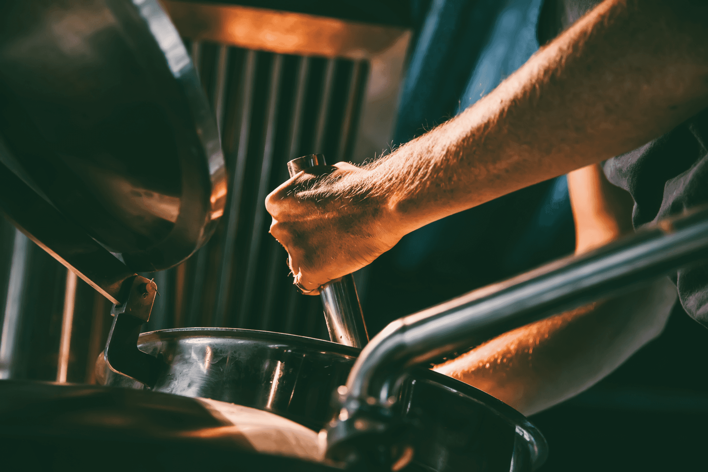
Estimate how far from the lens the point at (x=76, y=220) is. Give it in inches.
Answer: 28in
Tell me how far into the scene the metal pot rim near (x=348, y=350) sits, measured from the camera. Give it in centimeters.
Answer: 65cm
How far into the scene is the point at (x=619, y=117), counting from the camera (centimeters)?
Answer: 60cm
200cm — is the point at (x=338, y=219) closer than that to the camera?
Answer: yes
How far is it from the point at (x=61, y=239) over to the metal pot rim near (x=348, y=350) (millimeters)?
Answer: 305mm
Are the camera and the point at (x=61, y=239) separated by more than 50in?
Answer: no
